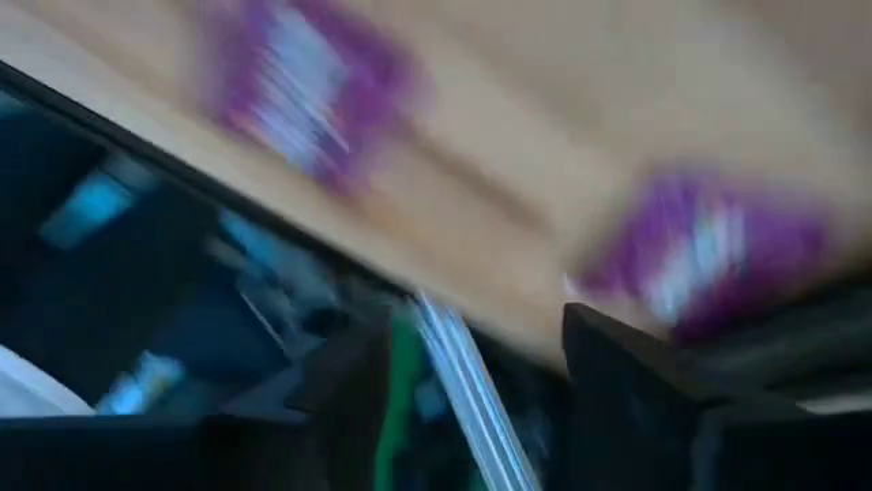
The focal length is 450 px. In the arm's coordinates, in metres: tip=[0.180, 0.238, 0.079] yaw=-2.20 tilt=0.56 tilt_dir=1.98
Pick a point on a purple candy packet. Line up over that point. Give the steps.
Purple candy packet: at (718, 244)
Where the gripper would land: (545, 131)
Offset right in the image ≈ 0.077 m
Offset up in the image ≈ -0.038 m
Image right, in the arm's axes = (cos(yaw), sin(yaw)) = (cos(-2.20), sin(-2.20)) = (-0.589, -0.808)
Image up, in the arm's axes = (-sin(yaw), cos(yaw)) = (0.808, -0.589)
Move = offset right * image right + offset up * image up = 0.077 * (-0.589, -0.808) + (-0.038) * (0.808, -0.589) = (-0.076, -0.040) m
Target = tip + move = (0.180, 0.238) + (-0.076, -0.040) = (0.104, 0.198) m
Length of the move = sqrt((-0.076)^2 + (-0.040)^2) = 0.086 m
Already lined up (within 0.02 m)? 0.086 >= 0.02, so no
